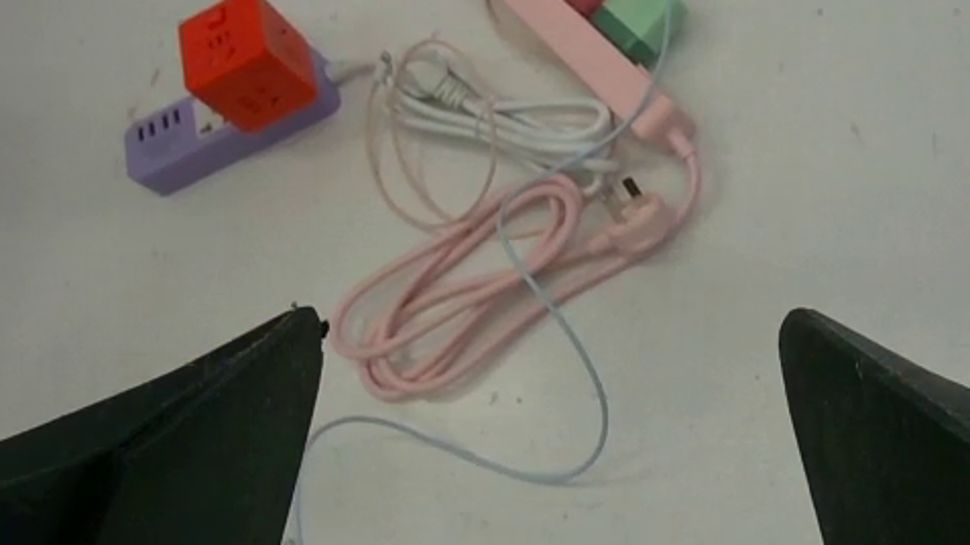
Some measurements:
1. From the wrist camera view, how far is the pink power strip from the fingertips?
34.7 centimeters
